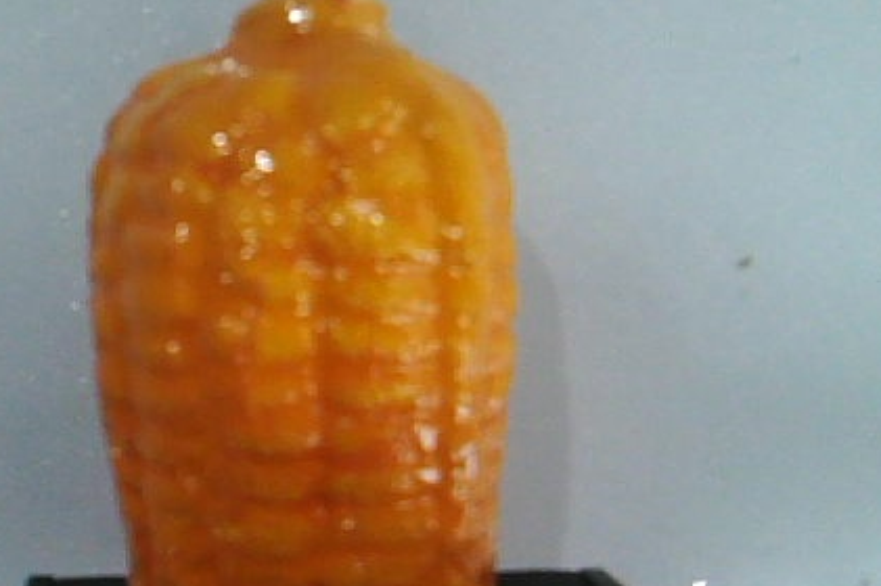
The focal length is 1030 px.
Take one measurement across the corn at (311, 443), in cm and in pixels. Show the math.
Actual span: about 3.6 cm
Edges: (111, 443), (503, 443)
Apparent span = 503 - 111 = 392 px
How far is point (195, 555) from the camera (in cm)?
9.0
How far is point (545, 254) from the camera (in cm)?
13.2
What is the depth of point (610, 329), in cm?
13.3
